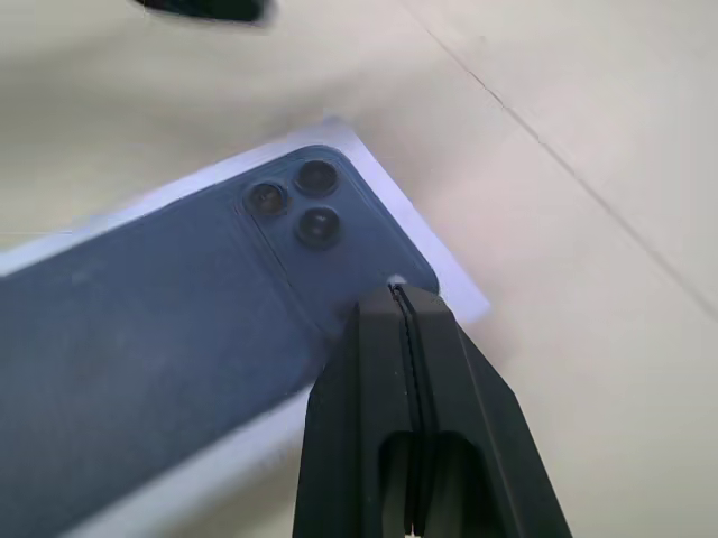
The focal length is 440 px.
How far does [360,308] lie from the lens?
7.6cm

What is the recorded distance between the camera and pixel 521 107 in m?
0.25

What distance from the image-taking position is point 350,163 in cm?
16.1

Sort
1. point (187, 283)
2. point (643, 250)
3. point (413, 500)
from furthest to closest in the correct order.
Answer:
point (643, 250), point (187, 283), point (413, 500)

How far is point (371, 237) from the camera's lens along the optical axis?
141mm

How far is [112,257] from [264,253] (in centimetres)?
4.5

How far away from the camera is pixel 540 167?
0.23 meters

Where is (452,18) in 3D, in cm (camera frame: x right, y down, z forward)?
(6.6, -16.7, 29.2)

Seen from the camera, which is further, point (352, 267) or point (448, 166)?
point (448, 166)

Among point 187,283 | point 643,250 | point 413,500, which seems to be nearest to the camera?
point 413,500

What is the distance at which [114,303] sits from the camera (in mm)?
123

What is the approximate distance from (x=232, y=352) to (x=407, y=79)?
0.649ft

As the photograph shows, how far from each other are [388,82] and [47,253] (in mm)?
190

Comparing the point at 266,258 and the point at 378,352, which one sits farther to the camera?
the point at 266,258

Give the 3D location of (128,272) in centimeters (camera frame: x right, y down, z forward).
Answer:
(-6.5, 0.1, 12.8)

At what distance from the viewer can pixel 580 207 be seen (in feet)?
0.72

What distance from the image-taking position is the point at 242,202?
0.14 m

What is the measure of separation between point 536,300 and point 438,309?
0.402 feet

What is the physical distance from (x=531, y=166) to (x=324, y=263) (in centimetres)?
15.0

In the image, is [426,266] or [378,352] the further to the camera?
[426,266]

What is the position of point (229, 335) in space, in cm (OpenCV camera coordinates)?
(-3.3, 1.8, 11.8)

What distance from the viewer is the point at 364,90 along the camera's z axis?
0.786 feet

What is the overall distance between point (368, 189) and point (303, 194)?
0.081 feet
